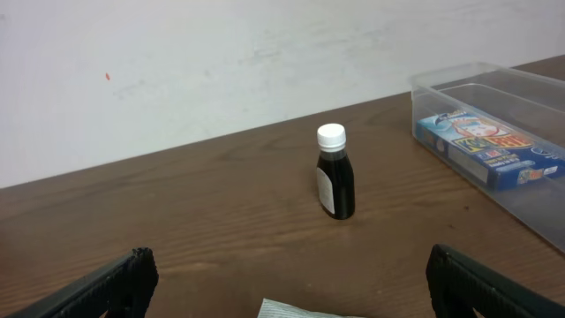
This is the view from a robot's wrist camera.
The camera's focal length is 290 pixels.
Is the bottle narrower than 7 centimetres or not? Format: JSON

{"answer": true}

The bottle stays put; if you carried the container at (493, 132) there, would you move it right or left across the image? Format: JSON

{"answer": "left"}

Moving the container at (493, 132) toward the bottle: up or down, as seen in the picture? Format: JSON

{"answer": "down"}

